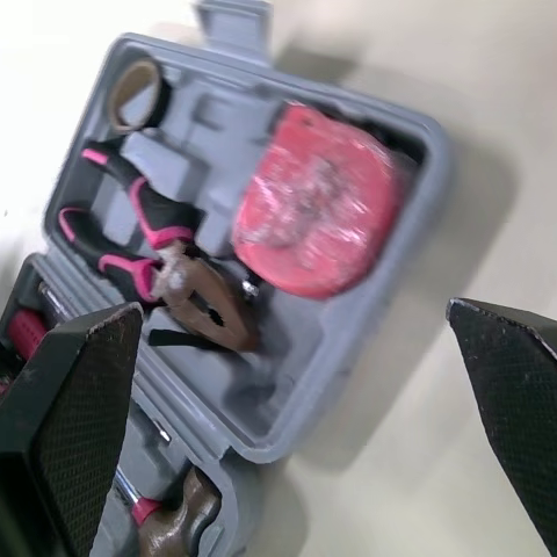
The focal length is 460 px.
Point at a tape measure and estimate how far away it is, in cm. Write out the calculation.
Pixel: (317, 214)
Edges: (281, 289), (356, 128)
Size in pixels = √((356 - 281)² + (289 - 128)²) = 178 px
True size ≈ 5.4 cm
Depth = focal length · true size / size in pixels = 460 · 5.4 / 178 = 14.0 cm
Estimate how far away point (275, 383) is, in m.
0.156
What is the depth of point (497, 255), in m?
0.116
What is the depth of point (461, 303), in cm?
9.4
